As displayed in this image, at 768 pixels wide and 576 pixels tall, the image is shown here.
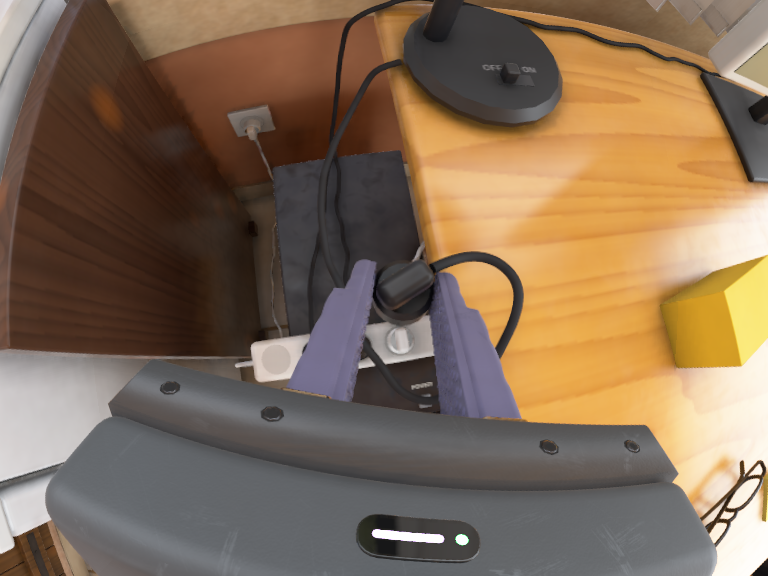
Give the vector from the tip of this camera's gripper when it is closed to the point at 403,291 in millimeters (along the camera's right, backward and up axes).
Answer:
(-1, 26, -3)

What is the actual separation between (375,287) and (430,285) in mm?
29

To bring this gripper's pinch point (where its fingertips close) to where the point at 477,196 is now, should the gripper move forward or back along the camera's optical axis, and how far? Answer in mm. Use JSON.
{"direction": "forward", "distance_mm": 58}

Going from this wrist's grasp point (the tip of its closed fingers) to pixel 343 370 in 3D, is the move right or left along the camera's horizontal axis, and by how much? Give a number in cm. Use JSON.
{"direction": "left", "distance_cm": 2.3}

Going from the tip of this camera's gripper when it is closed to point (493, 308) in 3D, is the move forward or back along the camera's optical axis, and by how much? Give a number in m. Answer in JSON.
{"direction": "forward", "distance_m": 0.044}

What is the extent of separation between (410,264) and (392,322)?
36 mm

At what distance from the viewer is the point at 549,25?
0.305m

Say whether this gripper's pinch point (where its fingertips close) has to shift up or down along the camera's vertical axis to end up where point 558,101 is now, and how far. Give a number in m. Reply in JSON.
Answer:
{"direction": "up", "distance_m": 0.162}

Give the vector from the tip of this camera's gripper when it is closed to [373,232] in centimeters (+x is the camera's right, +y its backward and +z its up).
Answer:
(-2.6, -34.2, 8.1)

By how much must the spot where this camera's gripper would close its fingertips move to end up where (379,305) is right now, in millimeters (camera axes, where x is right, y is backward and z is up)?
(-13, 12, -10)

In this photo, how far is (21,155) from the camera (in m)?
0.187

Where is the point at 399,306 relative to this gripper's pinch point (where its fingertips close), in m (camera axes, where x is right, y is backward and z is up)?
(-0.003, 0.018, -0.010)

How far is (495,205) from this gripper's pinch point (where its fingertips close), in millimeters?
111

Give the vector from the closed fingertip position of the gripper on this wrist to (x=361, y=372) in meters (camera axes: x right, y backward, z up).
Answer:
(-0.042, -0.305, -0.119)

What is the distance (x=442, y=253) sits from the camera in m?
0.257

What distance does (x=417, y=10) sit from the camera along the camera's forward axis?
0.301 meters

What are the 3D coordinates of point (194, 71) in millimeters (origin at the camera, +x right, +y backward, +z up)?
(-319, -501, 364)

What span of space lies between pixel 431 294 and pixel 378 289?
0.102 ft

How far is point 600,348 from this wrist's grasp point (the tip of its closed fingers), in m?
0.169

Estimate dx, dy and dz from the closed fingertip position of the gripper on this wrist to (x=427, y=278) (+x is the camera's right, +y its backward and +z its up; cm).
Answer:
(1.1, 2.3, 0.4)
